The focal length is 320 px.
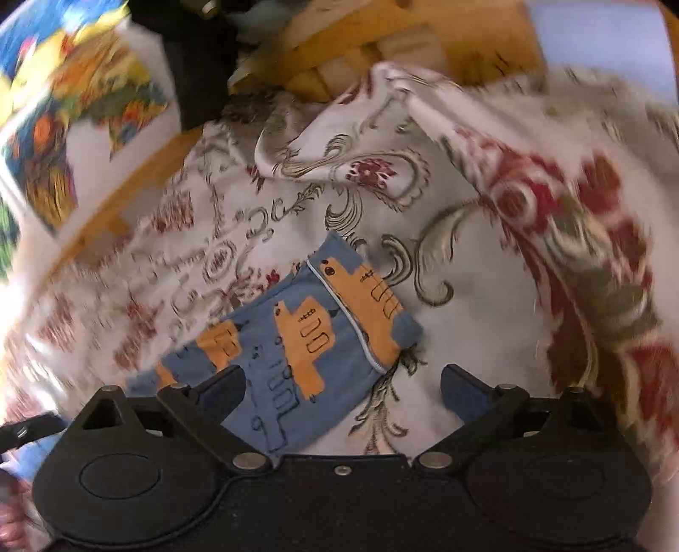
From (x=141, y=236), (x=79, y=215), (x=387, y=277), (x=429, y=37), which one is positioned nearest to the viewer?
(x=387, y=277)

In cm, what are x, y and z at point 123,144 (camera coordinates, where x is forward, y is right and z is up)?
(66.2, -62.1, 41.7)

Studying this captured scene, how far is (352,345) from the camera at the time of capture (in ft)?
0.65

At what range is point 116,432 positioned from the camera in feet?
0.17

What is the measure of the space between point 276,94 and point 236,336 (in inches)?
22.91

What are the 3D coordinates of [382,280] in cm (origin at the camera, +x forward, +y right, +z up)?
(20.9, 2.6, 0.8)

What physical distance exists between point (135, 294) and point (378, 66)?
532 mm

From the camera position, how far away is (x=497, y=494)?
0.142ft

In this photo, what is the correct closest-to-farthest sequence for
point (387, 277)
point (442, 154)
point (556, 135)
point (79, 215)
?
point (556, 135) → point (442, 154) → point (387, 277) → point (79, 215)

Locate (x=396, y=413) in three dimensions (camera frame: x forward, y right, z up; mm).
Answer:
(153, 27, -62)

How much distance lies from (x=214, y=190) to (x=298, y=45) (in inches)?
12.48

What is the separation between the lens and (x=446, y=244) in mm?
181

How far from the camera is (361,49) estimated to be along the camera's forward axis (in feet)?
1.19

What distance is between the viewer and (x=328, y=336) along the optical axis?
0.21 metres

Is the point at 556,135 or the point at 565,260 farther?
the point at 556,135

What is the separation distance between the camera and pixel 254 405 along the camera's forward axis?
0.21m

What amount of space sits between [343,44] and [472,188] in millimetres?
399

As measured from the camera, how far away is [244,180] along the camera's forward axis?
47.2cm

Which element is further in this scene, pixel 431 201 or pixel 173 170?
pixel 173 170

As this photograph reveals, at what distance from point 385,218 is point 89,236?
0.86 meters

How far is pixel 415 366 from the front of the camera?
168 mm

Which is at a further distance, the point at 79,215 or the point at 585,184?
the point at 79,215

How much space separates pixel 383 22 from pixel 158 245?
1.747 ft
